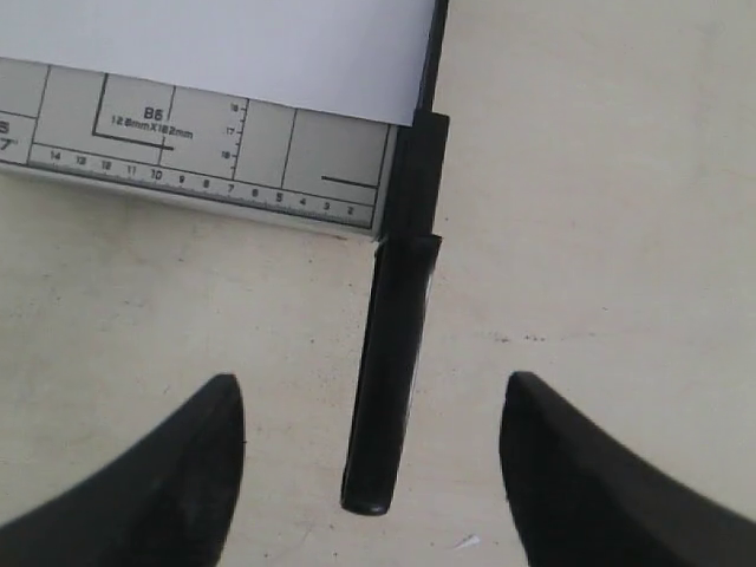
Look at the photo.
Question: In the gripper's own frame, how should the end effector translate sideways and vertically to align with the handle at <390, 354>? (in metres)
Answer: 0.006 to the right / 0.025 down

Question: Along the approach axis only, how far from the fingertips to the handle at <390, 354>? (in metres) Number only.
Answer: 0.067

